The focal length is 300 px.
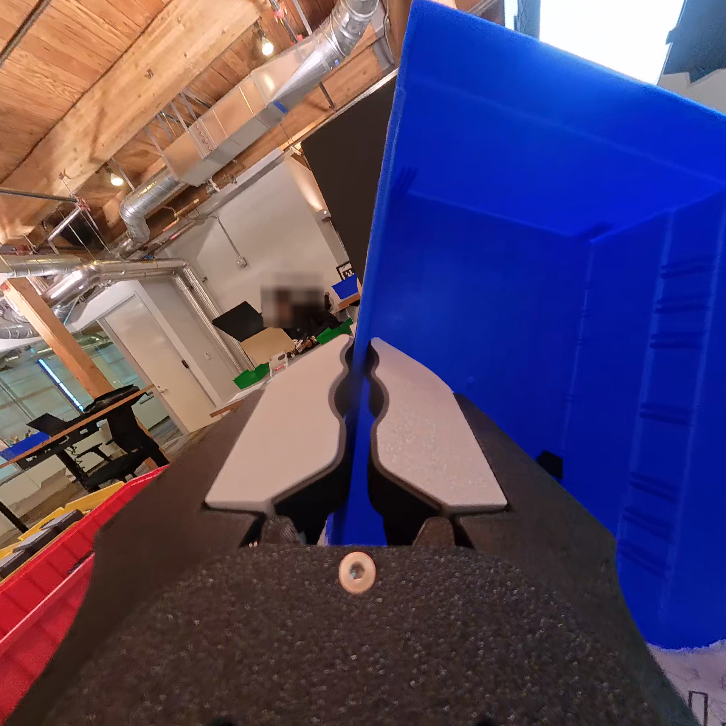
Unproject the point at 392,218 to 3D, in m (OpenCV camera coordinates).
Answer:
(0.021, -0.103, 0.217)

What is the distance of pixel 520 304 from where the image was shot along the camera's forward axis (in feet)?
0.774

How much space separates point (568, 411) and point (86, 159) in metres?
4.179

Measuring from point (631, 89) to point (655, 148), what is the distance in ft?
0.140

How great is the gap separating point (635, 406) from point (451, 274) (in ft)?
0.503

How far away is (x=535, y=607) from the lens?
4.6 centimetres

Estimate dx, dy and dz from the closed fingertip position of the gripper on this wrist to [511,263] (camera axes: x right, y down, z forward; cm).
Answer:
(11.5, -6.7, 9.1)

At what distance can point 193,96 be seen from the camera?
307.1 centimetres

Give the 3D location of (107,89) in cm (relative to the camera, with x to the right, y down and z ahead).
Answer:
(-214.5, -230.4, 256.2)

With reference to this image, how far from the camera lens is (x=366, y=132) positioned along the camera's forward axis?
1.584 ft

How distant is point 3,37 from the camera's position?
201.6 centimetres

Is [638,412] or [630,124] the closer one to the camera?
[630,124]

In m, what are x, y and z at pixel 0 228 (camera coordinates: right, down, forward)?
(-3.752, -1.390, 3.150)

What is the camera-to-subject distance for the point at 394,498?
69 mm

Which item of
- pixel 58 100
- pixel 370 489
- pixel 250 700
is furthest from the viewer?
pixel 58 100

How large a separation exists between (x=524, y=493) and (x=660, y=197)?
0.802 ft

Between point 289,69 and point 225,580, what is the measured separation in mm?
3543

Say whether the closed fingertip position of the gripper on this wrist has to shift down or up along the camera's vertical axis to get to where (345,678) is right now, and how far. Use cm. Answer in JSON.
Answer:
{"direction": "down", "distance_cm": 5.0}

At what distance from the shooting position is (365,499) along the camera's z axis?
19.8cm

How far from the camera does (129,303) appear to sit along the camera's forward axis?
4754 mm

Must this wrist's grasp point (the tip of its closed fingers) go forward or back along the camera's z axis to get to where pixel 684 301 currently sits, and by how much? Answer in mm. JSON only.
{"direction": "forward", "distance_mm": 45}

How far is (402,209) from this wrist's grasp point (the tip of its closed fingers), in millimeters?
129

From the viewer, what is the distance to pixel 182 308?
4.961 metres

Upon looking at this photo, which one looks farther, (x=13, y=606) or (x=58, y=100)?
(x=58, y=100)

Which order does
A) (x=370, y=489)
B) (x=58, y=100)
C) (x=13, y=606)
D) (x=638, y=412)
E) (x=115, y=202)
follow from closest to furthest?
1. (x=370, y=489)
2. (x=638, y=412)
3. (x=13, y=606)
4. (x=58, y=100)
5. (x=115, y=202)

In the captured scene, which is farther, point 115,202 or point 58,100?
point 115,202

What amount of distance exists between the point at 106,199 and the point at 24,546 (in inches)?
191.89
